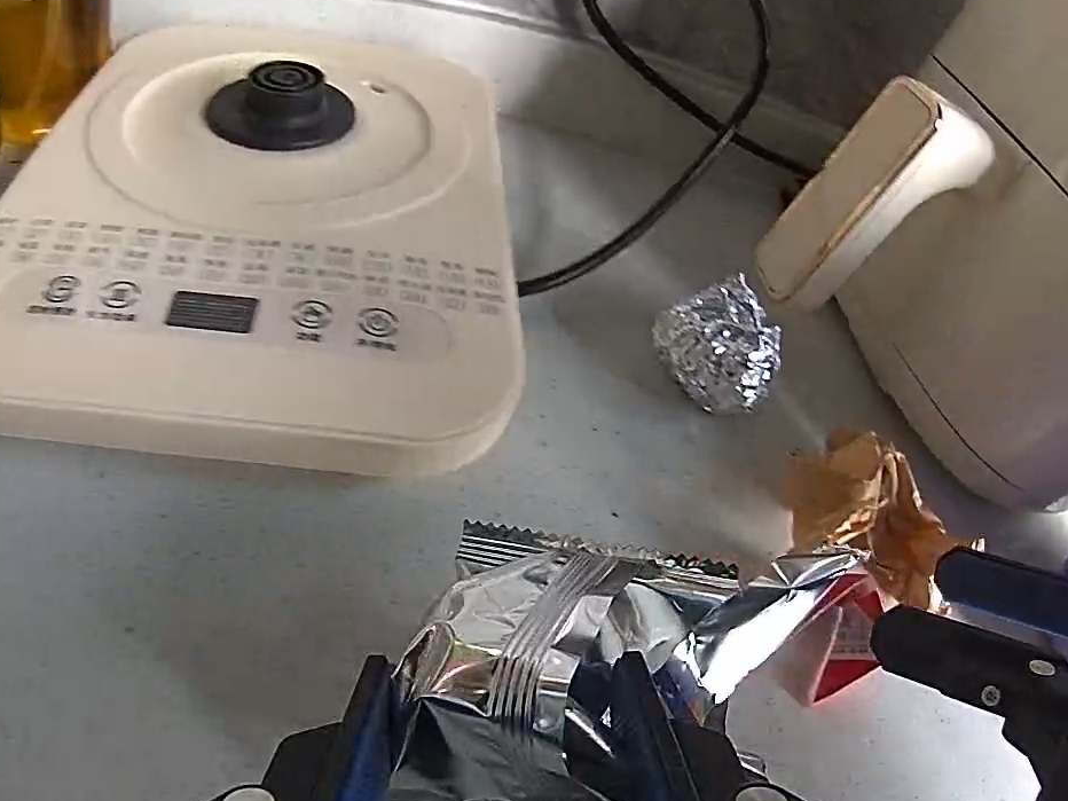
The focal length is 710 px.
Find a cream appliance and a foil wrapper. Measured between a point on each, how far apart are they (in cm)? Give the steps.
Cream appliance: pixel (249, 251), depth ~ 18.3 cm
Foil wrapper: pixel (720, 344), depth ~ 21.7 cm
Gap in the image plane ~ 14.4 cm
Depth gap = 21.7 - 18.3 = 3.4 cm
Total distance = sqrt(gap in the image plane**2 + depth gap**2) = sqrt(14.4**2 + 3.4**2) = 14.8 cm
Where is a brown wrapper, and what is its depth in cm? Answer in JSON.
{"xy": [854, 494], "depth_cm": 20.2}
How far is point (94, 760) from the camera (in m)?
0.130
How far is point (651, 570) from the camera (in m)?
0.137
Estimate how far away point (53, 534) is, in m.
0.152
